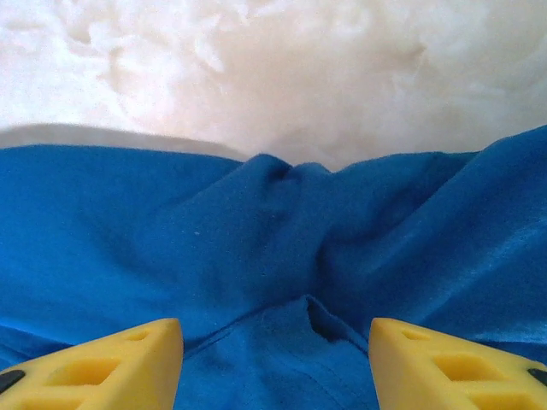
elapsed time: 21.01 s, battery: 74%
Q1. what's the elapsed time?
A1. 21.01 s

Q2. The small pucker @ (x=282, y=171) — depth, in mm? Number only.
A2. 128

Q3. farther from camera: the surface at (x=66, y=354) than the surface at (x=317, y=331)? Yes or no?
A3. No.

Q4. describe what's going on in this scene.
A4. a blue cloth is lying rumpled across a pale, mottled surface, with some folds and creases near the middle. two yellow gripper fingers reach in from the bottom corners, on either side of a raised fold.

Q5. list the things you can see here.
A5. a blue cloth, a pale mottled surface and two yellow gripper fingers.

Q6. Tell me the distance between the camera and the surface at (x=255, y=83). (in mm) Number only.
A6. 148

Q7. How far back from the lens is the surface at (x=83, y=14), in mm? Number only.
A7. 162

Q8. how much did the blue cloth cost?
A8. can't tell from the photo

